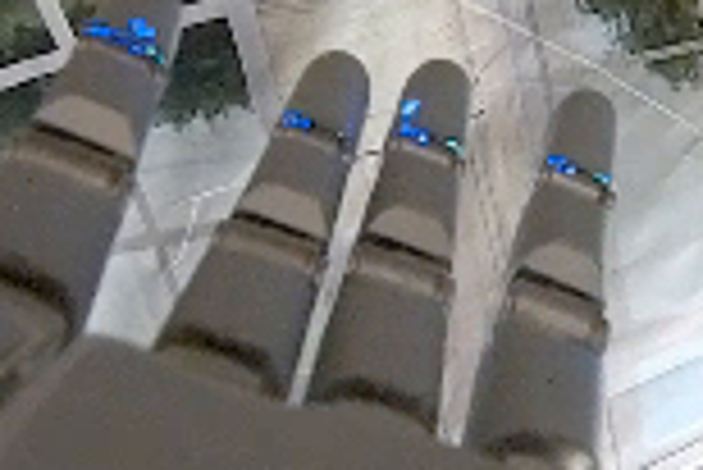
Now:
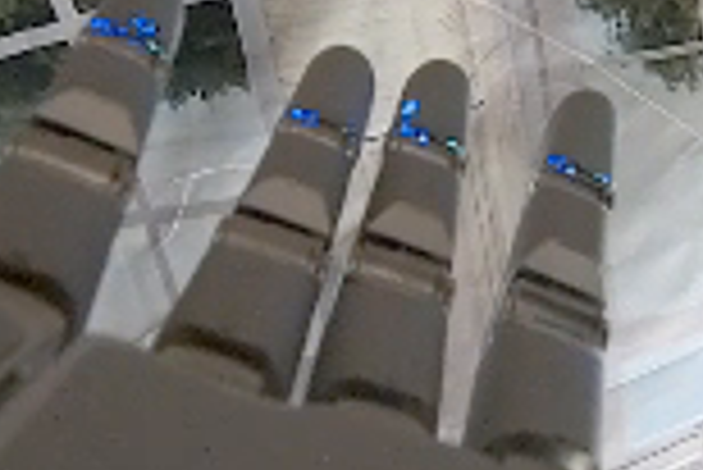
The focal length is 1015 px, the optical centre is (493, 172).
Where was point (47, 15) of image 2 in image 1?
[47, 44]
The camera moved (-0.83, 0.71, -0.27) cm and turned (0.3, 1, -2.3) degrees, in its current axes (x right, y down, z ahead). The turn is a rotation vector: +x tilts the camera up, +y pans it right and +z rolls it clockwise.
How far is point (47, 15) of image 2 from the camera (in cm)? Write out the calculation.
Same point in image 1: (47, 44)
Lens distortion: small, but non-square pixels can throw off triangulation
Depth by eye ≈ 54.6 cm
